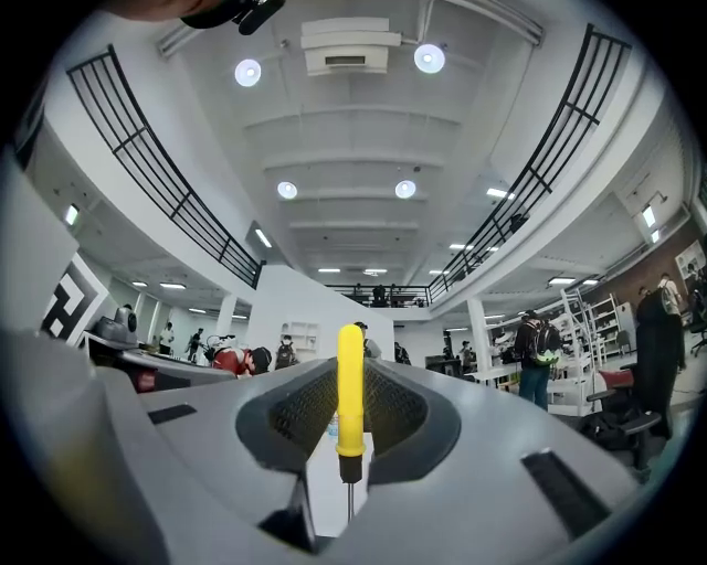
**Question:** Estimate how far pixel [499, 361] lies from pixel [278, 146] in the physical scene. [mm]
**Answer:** About 7429 millimeters apart.

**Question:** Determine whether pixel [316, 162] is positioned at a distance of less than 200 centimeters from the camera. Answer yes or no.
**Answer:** No

